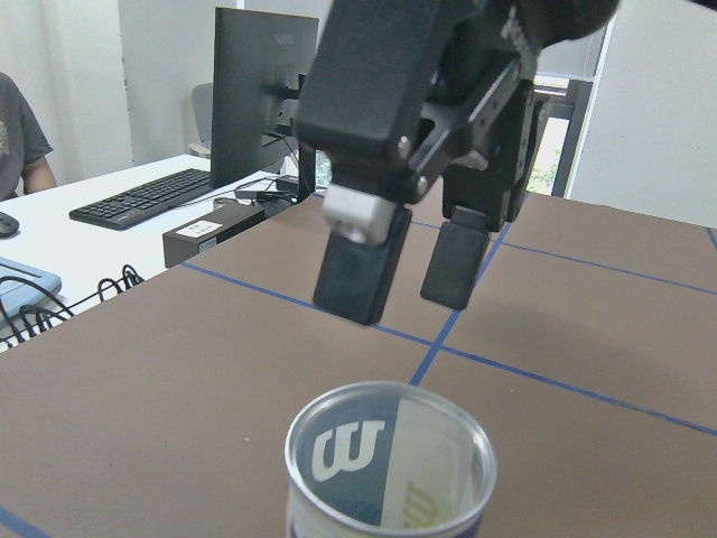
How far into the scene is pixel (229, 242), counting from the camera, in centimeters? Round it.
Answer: It's 85 cm away.
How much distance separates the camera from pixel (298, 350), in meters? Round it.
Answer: Maybe 0.60 m.
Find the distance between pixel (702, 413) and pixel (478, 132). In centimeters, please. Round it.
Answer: ~56 cm
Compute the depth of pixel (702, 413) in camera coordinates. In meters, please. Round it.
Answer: 0.56 m from the camera.
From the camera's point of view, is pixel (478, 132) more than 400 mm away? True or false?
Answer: false
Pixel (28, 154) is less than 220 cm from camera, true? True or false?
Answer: true
